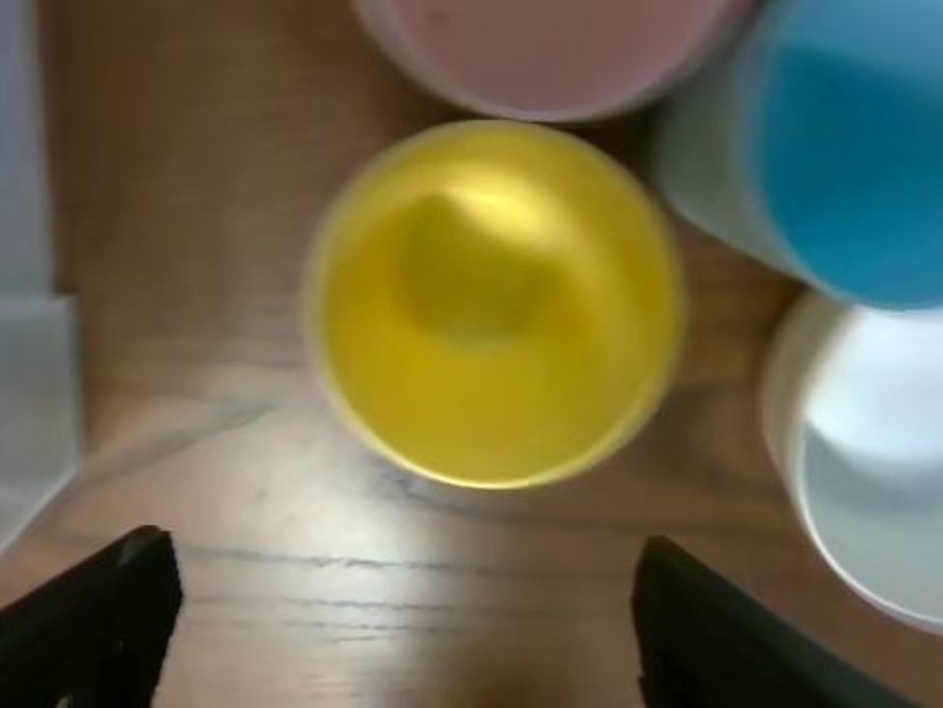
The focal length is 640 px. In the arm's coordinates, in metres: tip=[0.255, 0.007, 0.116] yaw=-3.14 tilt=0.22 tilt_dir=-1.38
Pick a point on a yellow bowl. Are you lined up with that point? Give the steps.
Yellow bowl: pixel (496, 284)
Spot straight below the gripper: (407, 460)
Offset right in the picture ≈ 0.026 m
Offset up in the picture ≈ 0.032 m
Picture right, in the arm's axes = (cos(yaw), sin(yaw)) = (cos(-3.14), sin(-3.14)) = (-1.000, -0.002)
Picture up, in the arm's axes = (-sin(yaw), cos(yaw)) = (0.002, -1.000)
Move = offset right * picture right + offset up * picture up = 0.026 * (-1.000, -0.002) + 0.032 * (0.002, -1.000) = (-0.026, -0.032) m
Goal = tip + move = (0.255, 0.007) + (-0.026, -0.032) = (0.229, -0.025) m
Distance to move = sqrt((-0.026)^2 + (-0.032)^2) = 0.041 m
Lined up (within 0.02 m)? 0.041 >= 0.02, so no
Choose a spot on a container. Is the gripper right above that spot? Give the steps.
Container: pixel (527, 59)
Spot straight below the gripper: (407, 460)
Offset right in the picture ≈ 0.022 m
Offset up in the picture ≈ 0.083 m
Picture right, in the arm's axes = (cos(yaw), sin(yaw)) = (cos(-3.14), sin(-3.14)) = (-1.000, -0.002)
Picture up, in the arm's axes = (-sin(yaw), cos(yaw)) = (0.002, -1.000)
Move = offset right * picture right + offset up * picture up = 0.022 * (-1.000, -0.002) + 0.083 * (0.002, -1.000) = (-0.022, -0.083) m
Goal = tip + move = (0.255, 0.007) + (-0.022, -0.083) = (0.233, -0.076) m
Distance to move = sqrt((-0.022)^2 + (-0.083)^2) = 0.086 m
Lined up (within 0.02 m)? 0.086 >= 0.02, so no
